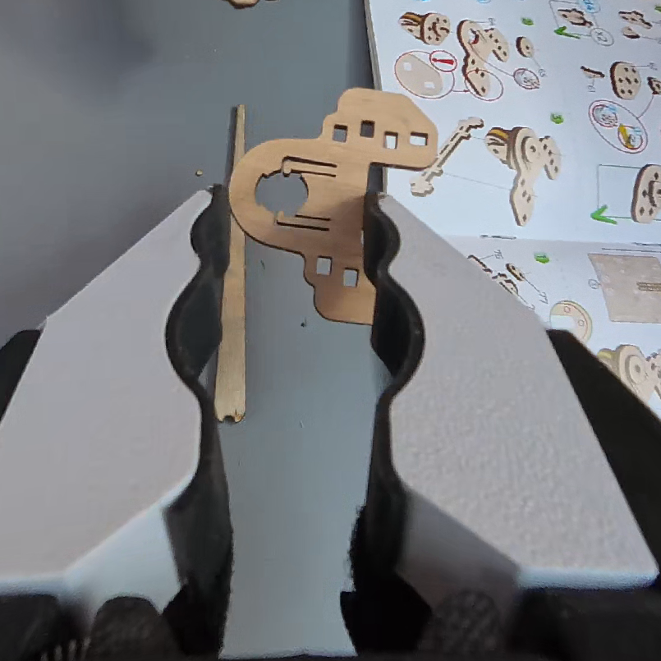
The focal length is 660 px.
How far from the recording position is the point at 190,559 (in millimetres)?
77

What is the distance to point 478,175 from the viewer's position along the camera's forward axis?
221 millimetres

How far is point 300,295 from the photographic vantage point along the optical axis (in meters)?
0.20

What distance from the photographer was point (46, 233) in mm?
190

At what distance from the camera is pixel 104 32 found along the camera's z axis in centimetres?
21.2

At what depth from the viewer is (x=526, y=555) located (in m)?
0.07

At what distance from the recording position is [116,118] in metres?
0.20
